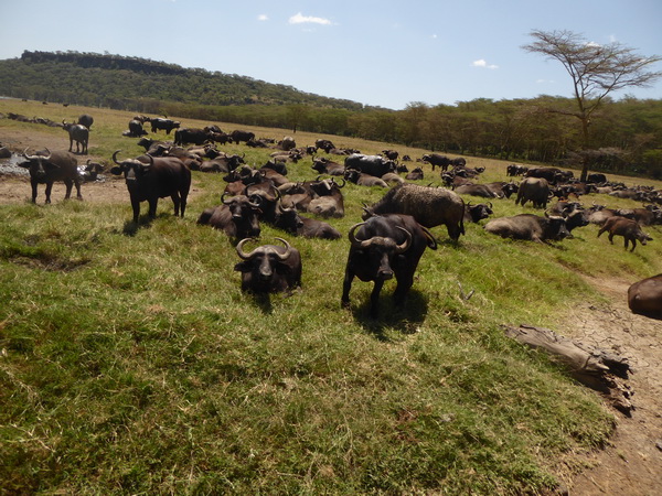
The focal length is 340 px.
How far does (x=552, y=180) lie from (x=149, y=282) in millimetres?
37756

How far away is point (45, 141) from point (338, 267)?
88.4 ft

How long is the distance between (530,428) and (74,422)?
493 cm

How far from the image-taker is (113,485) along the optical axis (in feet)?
9.39

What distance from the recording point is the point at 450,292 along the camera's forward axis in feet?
23.3

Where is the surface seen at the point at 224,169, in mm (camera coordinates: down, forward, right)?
(-4575, 19719, -6175)

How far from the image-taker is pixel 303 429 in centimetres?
358

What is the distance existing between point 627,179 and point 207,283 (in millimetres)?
67818

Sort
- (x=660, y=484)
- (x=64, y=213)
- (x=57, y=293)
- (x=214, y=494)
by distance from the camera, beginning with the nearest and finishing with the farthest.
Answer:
(x=214, y=494) → (x=660, y=484) → (x=57, y=293) → (x=64, y=213)

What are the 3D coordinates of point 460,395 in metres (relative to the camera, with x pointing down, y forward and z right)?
(1.90, 4.38, 1.67)

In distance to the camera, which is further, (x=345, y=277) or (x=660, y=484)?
(x=345, y=277)

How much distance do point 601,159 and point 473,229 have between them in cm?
6271

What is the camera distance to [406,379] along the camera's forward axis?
4.46 metres

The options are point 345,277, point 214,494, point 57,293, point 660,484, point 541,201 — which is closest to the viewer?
point 214,494

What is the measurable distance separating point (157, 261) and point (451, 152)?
73088 millimetres

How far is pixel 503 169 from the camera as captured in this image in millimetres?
46219

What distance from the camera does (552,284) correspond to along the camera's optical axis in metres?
8.92

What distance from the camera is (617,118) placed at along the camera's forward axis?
45.7m

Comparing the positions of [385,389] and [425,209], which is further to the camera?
[425,209]

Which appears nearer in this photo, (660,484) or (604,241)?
(660,484)

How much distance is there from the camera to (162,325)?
14.5ft

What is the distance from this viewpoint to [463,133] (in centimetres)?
6391

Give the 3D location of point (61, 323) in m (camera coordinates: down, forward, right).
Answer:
(0.92, 4.13, -3.28)
